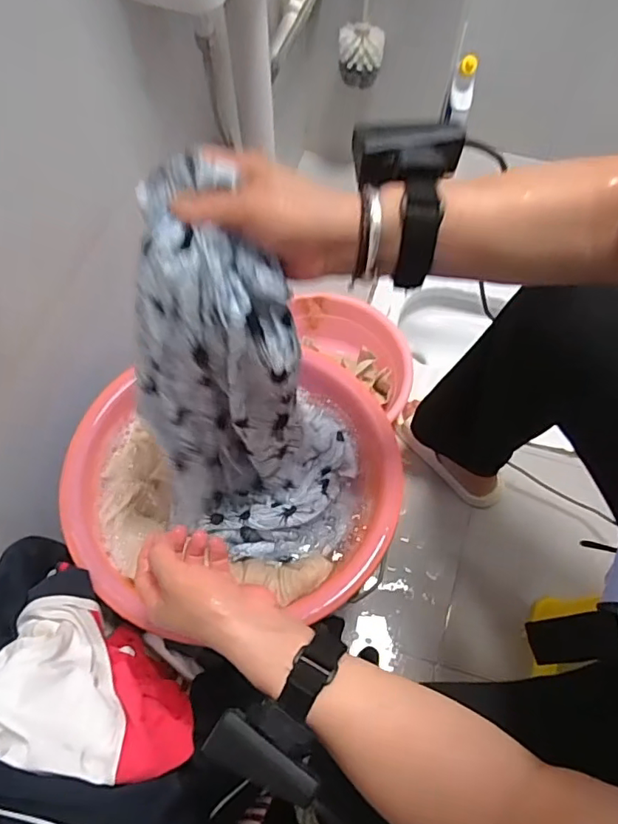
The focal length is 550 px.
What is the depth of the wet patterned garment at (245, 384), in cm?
48.0
